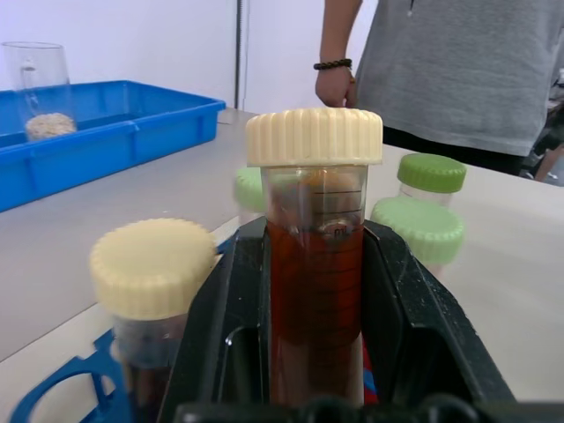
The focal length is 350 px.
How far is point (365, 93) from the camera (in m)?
0.784
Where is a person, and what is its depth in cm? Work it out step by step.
Position in the image: (457, 70)
Endpoints: (315, 87), (552, 87)
Apparent span = 552 - 315 = 237 px
True span ~ 48.0 cm
Depth = focal length * true span / apparent span = 350 * 48.0 / 237 = 70.9 cm
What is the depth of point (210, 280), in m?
0.072
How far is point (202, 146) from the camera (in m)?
0.545
